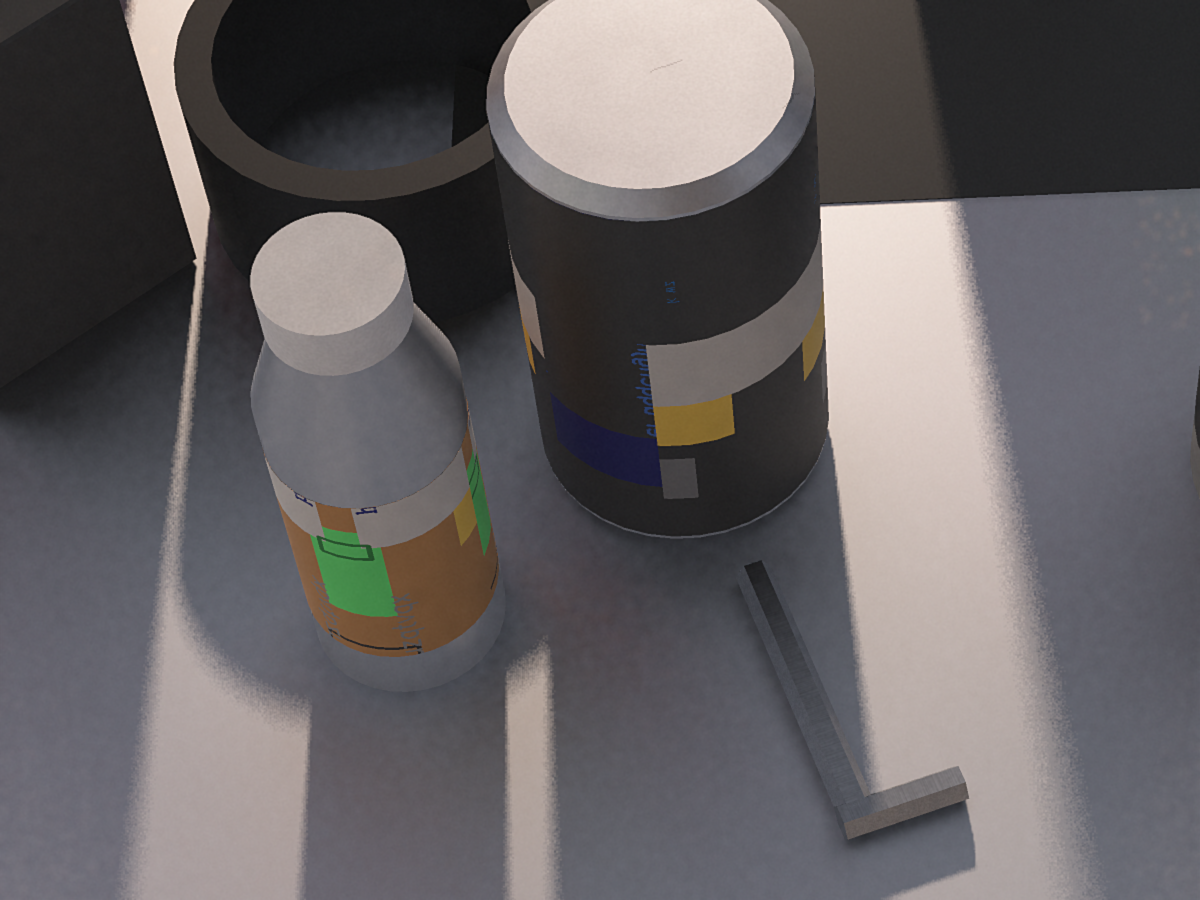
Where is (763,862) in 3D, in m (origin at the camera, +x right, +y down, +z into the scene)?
(0.034, 0.087, 0.674)

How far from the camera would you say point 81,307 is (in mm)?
762

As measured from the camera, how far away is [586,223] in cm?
63.0

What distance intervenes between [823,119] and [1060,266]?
0.073 meters

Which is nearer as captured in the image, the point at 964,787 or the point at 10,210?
the point at 964,787

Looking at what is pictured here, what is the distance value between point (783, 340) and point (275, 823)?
0.150 meters

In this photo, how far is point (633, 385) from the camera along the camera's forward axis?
671 mm

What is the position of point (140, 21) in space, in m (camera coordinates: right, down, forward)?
(-0.118, -0.110, 0.827)

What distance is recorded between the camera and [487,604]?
0.698m

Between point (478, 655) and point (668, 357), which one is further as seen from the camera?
point (478, 655)

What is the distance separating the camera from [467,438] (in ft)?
2.152

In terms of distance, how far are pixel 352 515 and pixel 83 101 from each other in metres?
0.132

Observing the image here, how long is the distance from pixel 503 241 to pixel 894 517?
0.113 metres

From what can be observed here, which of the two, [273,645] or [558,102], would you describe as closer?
[558,102]

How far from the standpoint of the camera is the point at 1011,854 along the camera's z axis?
671 millimetres

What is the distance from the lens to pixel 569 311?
659 mm

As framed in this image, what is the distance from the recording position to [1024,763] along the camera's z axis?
68.3cm
